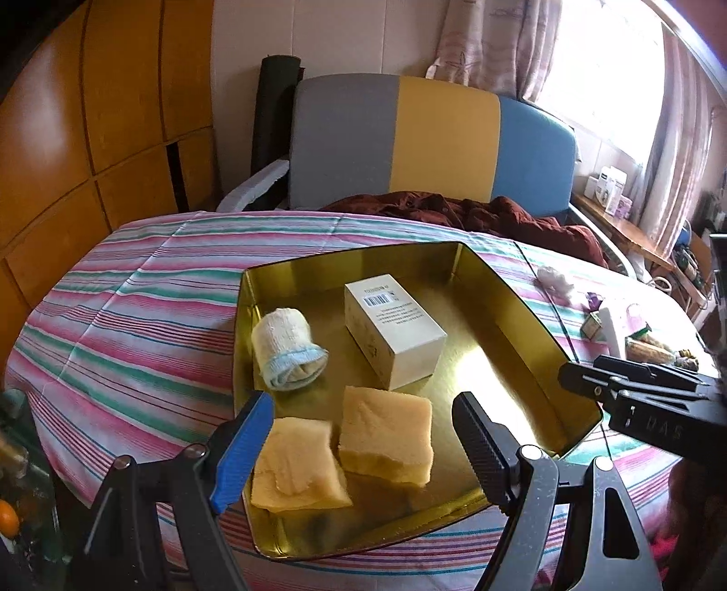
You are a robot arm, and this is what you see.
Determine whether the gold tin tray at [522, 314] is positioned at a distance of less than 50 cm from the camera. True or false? true
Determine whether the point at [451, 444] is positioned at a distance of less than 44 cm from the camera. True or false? true
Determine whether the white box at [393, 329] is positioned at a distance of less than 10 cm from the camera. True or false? false
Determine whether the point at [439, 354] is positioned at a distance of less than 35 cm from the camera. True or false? true
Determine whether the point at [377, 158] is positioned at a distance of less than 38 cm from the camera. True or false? false
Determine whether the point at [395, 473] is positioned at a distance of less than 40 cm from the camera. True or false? true
